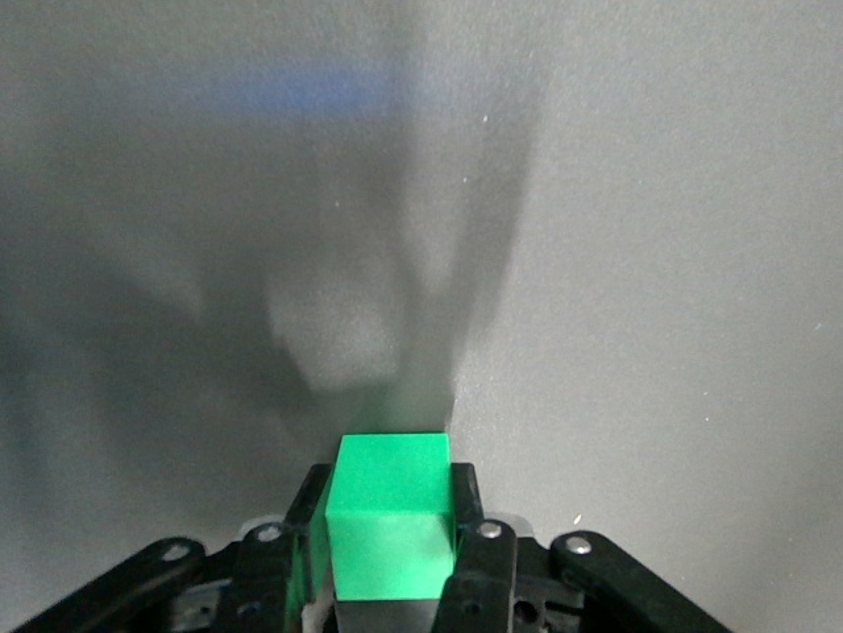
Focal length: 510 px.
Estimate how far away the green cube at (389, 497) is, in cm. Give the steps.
Real size ≈ 4.7 cm
Edge pixels: (388, 434), (391, 599)
Apparent size = sqrt((391 - 388)^2 + (599 - 434)^2) = 165 px
Distance from the camera = focal length * real size / apparent size = 510 * 4.7 / 165 = 14.5 cm
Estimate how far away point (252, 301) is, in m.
0.142
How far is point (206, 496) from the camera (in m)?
0.172
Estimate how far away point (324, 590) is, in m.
0.195
